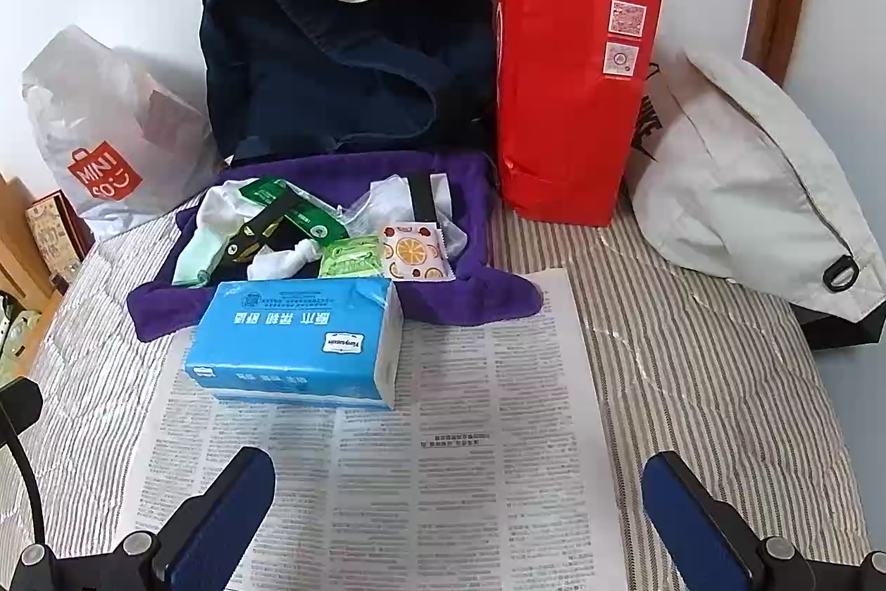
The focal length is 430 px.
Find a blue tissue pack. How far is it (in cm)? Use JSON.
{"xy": [299, 341], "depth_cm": 28.2}
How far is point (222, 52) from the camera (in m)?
0.413
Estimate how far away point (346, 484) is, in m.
0.278
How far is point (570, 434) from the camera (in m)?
0.293
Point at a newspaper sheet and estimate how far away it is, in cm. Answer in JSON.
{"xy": [451, 468], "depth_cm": 28.4}
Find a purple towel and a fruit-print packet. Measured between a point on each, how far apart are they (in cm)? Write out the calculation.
Purple towel: pixel (493, 292), depth ≈ 34.2 cm
Fruit-print packet: pixel (412, 250), depth ≈ 36.8 cm
Difference across the image ≈ 7.8 cm
Depth difference = 36.8 - 34.2 = 2.6 cm
Total distance = √(difference across the image² + depth difference²) = √(7.8² + 2.6²) = 8.2 cm
